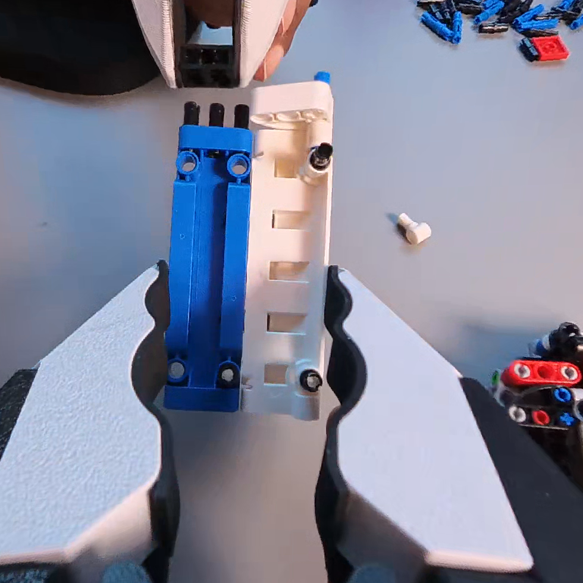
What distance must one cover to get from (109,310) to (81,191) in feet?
0.48

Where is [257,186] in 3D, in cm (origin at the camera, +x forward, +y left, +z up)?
(14.8, 1.1, 3.2)

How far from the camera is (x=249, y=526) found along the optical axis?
162 millimetres

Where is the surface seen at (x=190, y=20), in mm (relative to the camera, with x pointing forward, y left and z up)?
(288, 61, 159)

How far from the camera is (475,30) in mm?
310

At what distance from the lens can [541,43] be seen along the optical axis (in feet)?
0.98

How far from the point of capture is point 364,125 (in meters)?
0.26

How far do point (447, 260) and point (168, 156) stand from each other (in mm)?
145

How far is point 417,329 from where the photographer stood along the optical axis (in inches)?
8.08

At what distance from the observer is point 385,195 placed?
0.24 m

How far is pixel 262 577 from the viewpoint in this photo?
0.507 ft

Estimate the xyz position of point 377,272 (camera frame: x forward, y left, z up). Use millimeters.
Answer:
(218, -37, 8)

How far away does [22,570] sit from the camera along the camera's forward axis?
2.22 inches

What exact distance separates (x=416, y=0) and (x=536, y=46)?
8.0cm

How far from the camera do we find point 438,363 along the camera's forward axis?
9.8cm
